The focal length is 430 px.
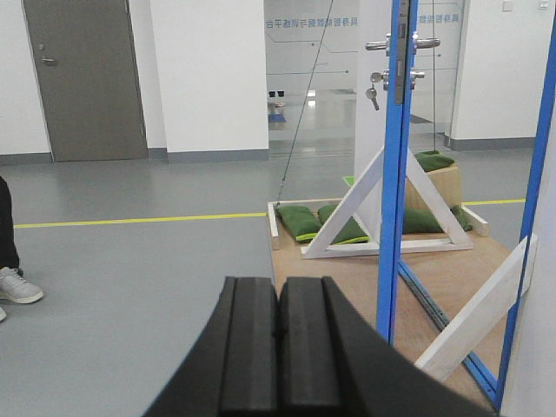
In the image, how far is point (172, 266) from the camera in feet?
7.170

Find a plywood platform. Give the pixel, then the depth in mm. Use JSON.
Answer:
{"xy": [347, 279], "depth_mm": 1979}

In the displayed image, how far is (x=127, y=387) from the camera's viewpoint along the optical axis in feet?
4.630

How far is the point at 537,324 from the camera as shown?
0.967 m

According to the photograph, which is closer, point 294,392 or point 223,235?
point 294,392

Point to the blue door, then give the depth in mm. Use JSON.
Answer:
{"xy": [393, 217], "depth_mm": 986}

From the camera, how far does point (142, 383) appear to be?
56.00 inches

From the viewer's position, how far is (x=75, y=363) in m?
1.524

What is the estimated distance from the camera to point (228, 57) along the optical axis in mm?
3914

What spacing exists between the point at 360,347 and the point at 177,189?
3.376 meters

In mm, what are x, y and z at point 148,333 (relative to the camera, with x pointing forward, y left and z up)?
(1679, 502, -538)

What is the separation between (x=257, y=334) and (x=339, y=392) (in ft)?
0.066

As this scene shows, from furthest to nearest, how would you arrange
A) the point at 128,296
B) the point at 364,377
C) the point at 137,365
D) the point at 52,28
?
the point at 52,28, the point at 128,296, the point at 137,365, the point at 364,377

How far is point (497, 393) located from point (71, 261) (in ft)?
6.623

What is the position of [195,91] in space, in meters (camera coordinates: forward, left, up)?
(3.978, 0.762, 0.952)

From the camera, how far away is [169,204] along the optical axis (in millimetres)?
3050

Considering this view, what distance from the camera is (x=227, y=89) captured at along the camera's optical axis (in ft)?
13.073

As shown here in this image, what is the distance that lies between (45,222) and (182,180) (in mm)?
1106

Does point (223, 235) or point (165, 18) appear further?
point (165, 18)
